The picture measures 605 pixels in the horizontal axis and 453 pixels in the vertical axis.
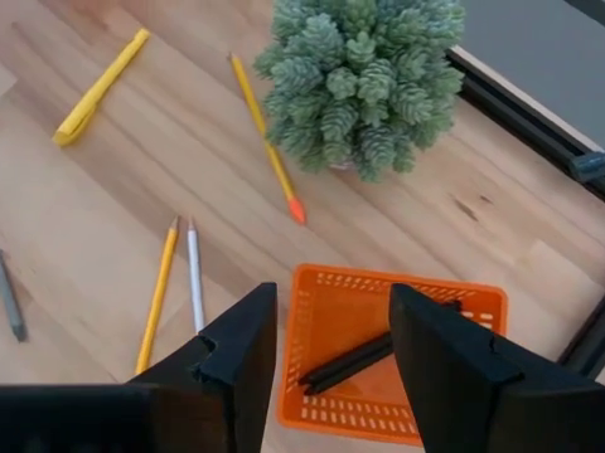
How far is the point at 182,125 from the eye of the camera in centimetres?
37.8

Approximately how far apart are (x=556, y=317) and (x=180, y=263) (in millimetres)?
321

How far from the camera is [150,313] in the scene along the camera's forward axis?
0.346m

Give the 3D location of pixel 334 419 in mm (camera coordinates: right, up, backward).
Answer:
(23, -140, -294)

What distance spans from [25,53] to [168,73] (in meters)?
0.145

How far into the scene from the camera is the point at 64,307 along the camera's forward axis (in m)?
0.351

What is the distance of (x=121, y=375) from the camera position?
0.339 metres

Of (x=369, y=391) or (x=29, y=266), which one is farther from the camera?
(x=29, y=266)

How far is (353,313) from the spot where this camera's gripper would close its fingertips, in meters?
0.242

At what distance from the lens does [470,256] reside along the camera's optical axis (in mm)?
351

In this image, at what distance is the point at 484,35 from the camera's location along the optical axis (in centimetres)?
126.9

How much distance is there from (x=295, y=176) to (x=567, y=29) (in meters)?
1.352

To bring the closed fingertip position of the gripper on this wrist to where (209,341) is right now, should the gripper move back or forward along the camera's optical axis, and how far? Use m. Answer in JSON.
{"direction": "back", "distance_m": 0.038}

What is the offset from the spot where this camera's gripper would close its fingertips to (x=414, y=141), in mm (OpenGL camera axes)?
(71, 80, -186)

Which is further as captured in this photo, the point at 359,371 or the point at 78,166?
the point at 78,166

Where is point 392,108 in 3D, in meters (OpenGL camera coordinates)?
(0.058, 0.076, -0.265)

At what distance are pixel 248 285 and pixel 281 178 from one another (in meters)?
0.097

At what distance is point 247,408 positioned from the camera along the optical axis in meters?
0.071

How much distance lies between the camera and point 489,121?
1.218ft

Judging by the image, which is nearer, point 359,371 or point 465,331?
point 465,331

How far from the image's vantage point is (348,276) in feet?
0.996

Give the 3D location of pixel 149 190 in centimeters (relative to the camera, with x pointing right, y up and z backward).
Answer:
(-13.8, 3.2, -36.8)

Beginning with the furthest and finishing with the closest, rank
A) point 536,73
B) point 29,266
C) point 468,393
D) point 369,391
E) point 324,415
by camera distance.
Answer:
point 536,73
point 29,266
point 369,391
point 324,415
point 468,393

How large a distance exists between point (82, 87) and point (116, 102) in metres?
0.038

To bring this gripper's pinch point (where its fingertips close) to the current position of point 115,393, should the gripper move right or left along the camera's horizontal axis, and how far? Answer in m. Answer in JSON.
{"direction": "left", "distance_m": 0.026}

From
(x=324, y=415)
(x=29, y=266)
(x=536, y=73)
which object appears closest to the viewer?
(x=324, y=415)

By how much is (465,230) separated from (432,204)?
3.6 cm
